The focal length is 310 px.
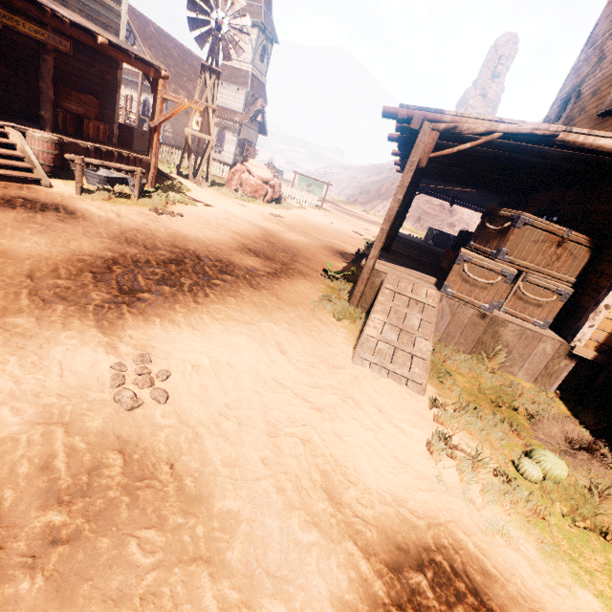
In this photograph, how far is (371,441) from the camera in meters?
3.09

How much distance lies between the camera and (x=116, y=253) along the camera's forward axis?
5184 millimetres

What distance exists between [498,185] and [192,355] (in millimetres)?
11800

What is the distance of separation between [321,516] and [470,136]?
676 centimetres

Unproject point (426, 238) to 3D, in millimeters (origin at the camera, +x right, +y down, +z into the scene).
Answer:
(6906, -3880, 17609)

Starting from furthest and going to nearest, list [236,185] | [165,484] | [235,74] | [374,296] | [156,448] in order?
[235,74] → [236,185] → [374,296] → [156,448] → [165,484]

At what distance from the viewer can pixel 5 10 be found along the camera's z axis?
22.1ft

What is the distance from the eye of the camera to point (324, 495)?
238 cm

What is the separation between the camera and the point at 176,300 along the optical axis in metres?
4.43

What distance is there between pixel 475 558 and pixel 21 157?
11.0 meters

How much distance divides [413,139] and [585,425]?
225 inches

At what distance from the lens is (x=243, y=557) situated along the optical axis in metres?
1.86

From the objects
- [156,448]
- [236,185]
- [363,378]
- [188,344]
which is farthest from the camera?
[236,185]

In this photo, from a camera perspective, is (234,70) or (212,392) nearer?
(212,392)

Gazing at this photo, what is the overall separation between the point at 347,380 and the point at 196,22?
56.4ft

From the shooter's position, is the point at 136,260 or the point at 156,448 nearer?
the point at 156,448

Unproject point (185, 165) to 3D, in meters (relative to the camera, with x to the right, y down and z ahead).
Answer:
(-9.03, -10.54, 23.03)

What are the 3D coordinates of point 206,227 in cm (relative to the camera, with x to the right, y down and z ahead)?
(-286, -226, 877)

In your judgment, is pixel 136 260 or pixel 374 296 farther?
pixel 374 296

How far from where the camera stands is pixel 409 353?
15.4 ft

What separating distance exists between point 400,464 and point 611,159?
6.53m

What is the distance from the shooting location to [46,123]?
8.27 m

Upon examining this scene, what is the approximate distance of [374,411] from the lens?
350 centimetres
